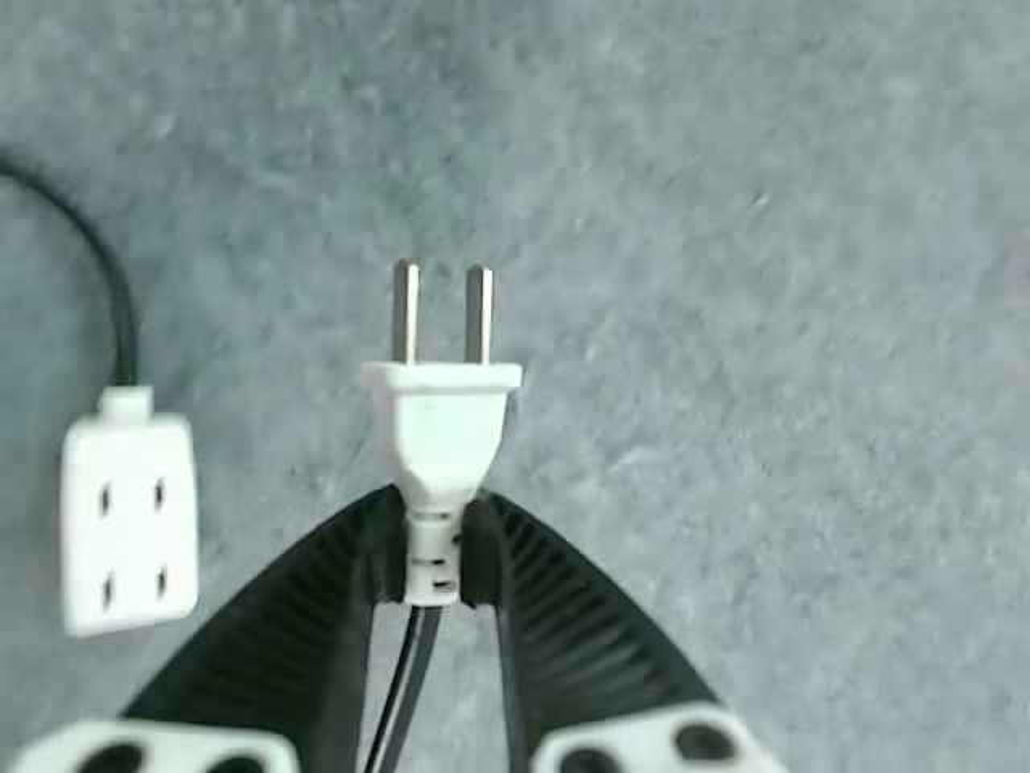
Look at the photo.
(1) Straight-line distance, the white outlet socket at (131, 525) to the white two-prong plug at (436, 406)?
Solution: Roughly 4.6 inches.
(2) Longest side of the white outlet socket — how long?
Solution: Roughly 2.5 inches.
